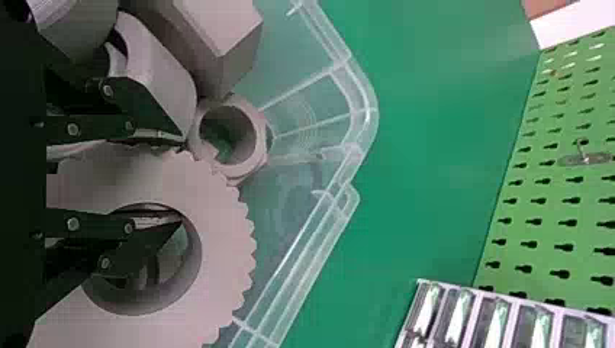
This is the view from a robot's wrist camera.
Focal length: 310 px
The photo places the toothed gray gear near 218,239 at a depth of 16 centimeters.
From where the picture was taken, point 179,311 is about 14 centimeters away.
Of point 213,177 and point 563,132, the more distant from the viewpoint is point 563,132.
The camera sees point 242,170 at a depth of 25 centimeters.
